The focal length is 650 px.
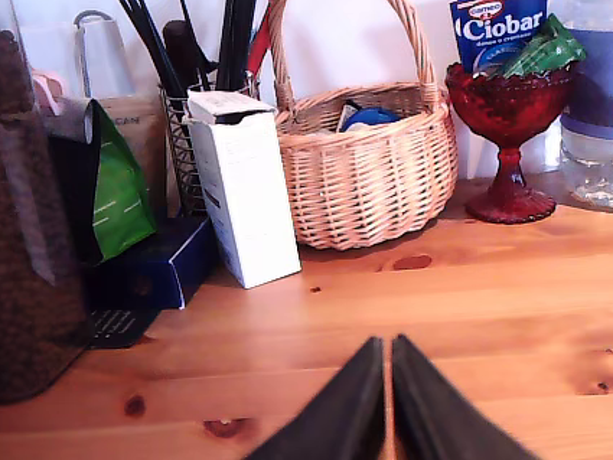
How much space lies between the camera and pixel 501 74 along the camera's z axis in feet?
1.931

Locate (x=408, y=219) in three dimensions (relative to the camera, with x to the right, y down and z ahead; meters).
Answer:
(0.094, -0.009, 0.595)

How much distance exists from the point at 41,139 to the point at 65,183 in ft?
0.204

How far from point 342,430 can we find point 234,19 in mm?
560

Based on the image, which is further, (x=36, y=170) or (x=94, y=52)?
(x=94, y=52)

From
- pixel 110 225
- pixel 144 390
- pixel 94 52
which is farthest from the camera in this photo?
pixel 94 52

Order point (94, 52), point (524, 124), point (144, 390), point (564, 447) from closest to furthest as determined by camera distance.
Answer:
point (564, 447), point (144, 390), point (524, 124), point (94, 52)

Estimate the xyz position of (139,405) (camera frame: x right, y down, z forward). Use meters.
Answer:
(-0.112, 0.119, 0.459)

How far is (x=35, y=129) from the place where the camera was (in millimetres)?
437

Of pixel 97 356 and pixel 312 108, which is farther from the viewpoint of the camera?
pixel 312 108

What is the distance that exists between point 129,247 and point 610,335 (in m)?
0.390

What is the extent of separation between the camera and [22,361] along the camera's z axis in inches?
18.12

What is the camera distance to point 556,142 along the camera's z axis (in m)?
0.748

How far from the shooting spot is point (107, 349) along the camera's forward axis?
0.533m

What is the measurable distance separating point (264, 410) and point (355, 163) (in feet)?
0.767

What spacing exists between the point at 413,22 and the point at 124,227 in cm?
29.7

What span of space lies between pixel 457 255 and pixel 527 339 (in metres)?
0.159

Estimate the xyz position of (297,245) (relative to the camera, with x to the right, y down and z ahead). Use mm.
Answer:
(-8, 15, 604)

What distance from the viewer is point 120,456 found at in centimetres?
41.2

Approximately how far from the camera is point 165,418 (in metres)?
0.441

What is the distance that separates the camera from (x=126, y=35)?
741 mm

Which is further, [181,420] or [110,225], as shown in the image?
[110,225]

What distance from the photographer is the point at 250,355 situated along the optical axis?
19.59 inches
